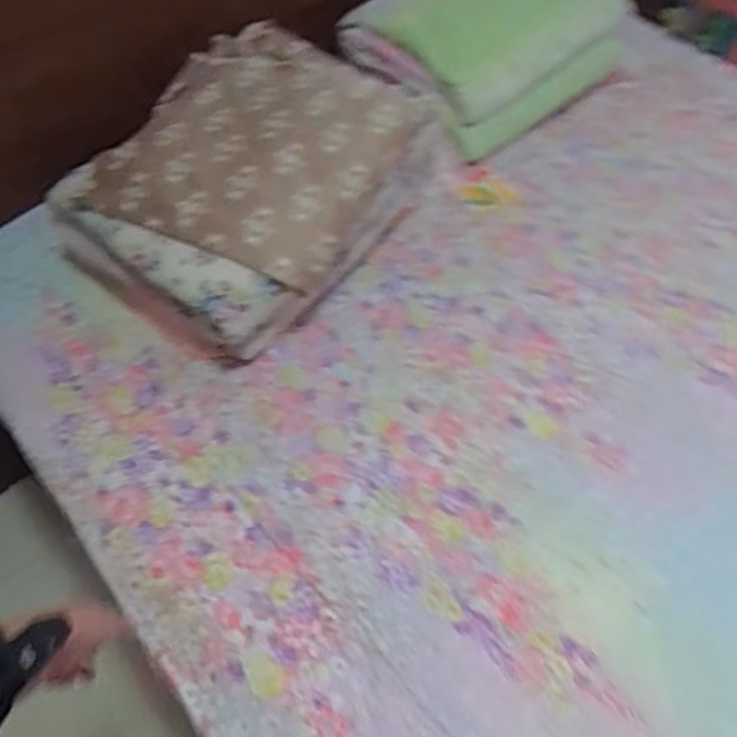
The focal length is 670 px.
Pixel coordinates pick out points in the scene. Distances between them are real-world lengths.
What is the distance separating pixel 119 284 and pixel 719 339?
3.537 feet

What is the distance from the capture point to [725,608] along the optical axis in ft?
3.07

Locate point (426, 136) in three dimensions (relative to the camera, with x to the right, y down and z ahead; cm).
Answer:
(11.0, -44.1, 126.6)

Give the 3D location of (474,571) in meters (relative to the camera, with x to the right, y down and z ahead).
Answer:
(0.155, 0.294, 0.985)

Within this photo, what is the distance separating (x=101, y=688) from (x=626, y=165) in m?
1.57

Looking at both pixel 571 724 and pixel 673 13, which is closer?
pixel 571 724

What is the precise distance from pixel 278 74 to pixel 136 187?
1.200ft

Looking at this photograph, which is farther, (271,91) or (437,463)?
(271,91)

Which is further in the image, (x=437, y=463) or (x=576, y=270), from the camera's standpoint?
(x=576, y=270)

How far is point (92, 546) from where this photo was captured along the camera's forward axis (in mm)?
1035

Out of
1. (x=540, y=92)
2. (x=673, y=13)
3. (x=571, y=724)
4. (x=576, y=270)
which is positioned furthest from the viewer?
(x=673, y=13)

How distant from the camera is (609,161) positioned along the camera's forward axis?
1502 mm

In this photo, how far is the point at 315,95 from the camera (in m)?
1.21

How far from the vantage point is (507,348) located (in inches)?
47.76

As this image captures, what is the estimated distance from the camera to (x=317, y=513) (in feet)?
3.44

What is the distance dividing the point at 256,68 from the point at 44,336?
2.153 ft

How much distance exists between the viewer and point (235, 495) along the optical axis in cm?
106.7

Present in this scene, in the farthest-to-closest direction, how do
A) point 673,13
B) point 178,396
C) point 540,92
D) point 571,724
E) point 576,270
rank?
point 673,13
point 540,92
point 576,270
point 178,396
point 571,724

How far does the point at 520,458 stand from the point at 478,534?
0.15 m

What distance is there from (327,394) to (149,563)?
39.0 cm

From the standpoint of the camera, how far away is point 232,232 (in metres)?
1.10

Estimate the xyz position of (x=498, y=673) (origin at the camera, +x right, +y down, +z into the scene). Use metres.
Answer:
(0.172, 0.402, 0.895)

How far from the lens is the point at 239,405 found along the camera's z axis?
45.47 inches
